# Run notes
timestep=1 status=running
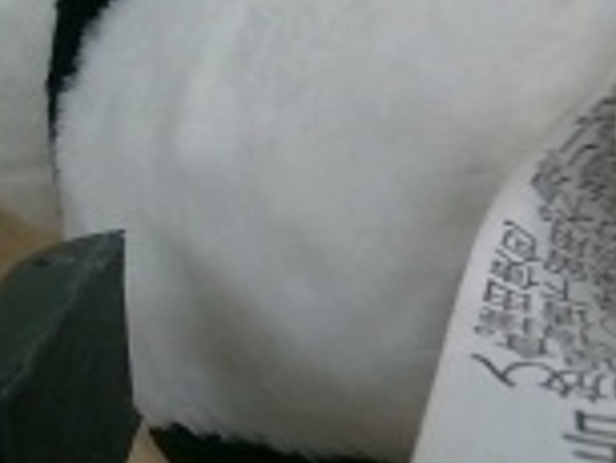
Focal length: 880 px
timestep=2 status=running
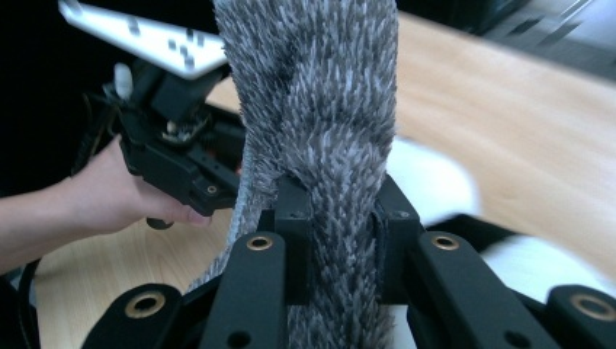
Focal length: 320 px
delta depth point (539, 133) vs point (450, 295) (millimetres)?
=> 259
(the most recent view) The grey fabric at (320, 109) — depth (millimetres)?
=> 90
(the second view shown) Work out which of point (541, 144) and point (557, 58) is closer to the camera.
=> point (541, 144)
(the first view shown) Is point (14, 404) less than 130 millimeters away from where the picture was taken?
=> Yes.
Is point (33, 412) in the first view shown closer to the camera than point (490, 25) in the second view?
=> Yes.
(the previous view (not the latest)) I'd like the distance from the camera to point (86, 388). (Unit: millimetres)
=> 82
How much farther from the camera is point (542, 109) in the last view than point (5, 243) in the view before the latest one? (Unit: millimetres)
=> 81
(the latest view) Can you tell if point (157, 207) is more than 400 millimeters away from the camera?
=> No.
